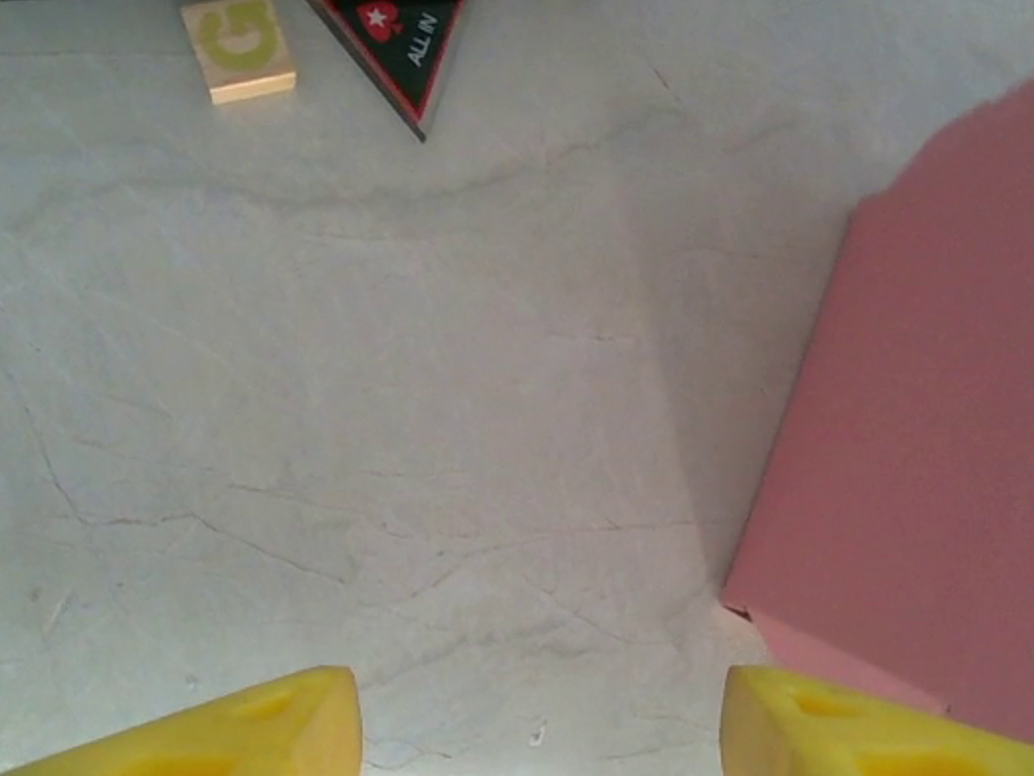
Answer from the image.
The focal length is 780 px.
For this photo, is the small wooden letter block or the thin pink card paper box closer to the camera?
the thin pink card paper box
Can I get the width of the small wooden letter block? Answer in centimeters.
2.8 cm
